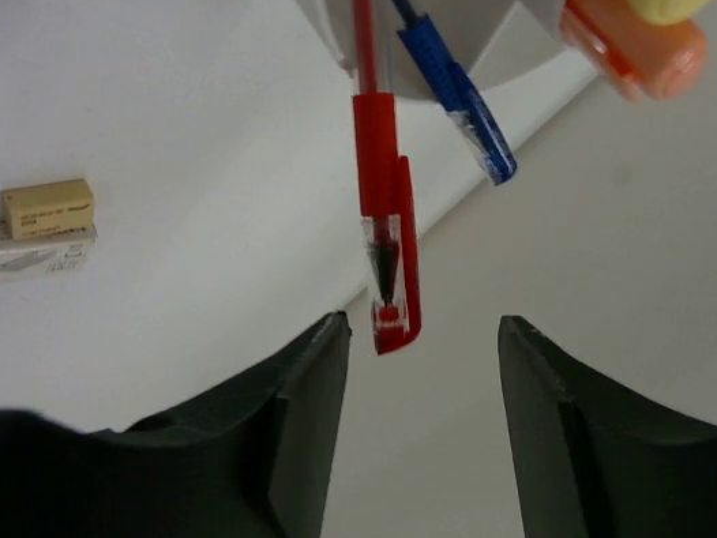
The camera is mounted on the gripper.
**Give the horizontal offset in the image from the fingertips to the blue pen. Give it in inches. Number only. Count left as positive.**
-0.4

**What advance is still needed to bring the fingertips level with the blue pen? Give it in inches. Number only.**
2.0

